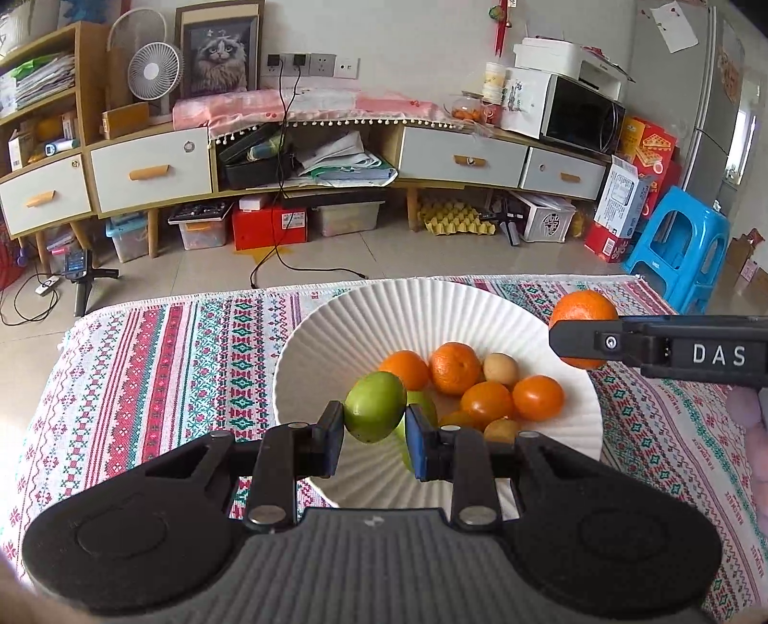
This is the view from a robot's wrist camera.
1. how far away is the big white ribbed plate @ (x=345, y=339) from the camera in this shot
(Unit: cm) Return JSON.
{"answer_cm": 24.7}
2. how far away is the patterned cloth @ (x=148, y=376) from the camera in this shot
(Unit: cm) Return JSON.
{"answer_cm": 23.8}
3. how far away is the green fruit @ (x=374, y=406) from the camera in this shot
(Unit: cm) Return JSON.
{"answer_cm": 14.4}
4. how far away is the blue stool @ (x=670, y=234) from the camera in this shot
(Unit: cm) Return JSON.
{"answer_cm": 111.3}
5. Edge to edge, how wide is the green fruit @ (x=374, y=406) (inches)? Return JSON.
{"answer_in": 1.0}
